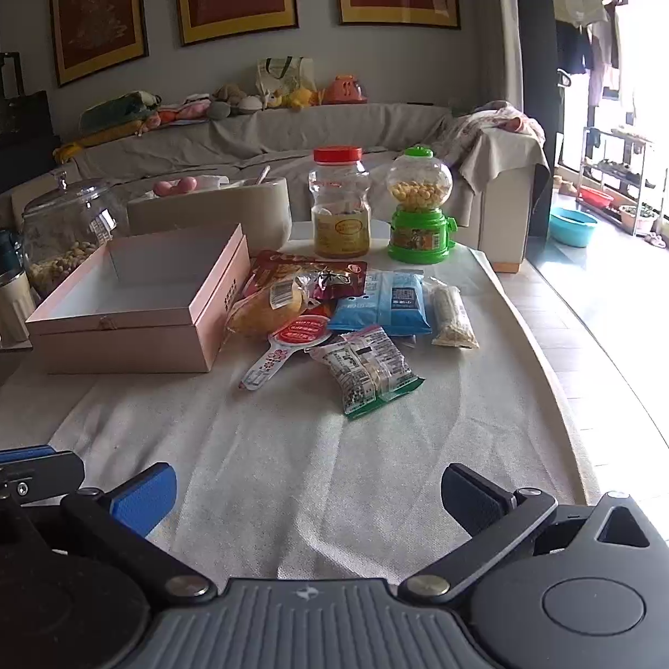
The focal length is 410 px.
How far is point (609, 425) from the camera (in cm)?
89.9
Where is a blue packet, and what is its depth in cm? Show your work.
Position in the image: (391, 301)
Endpoints: (340, 298), (424, 305)
Apparent size = √((424 - 340)² + (305 - 298)²) = 84 px
Real size ≈ 8.2 cm
Depth = focal length × real size / apparent size = 410 × 8.2 / 84 = 40.0 cm
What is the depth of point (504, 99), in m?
1.46
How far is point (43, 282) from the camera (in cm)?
72.2
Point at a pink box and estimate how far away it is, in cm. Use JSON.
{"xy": [170, 314], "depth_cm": 32.9}
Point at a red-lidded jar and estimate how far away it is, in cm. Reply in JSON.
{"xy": [340, 183], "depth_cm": 48.5}
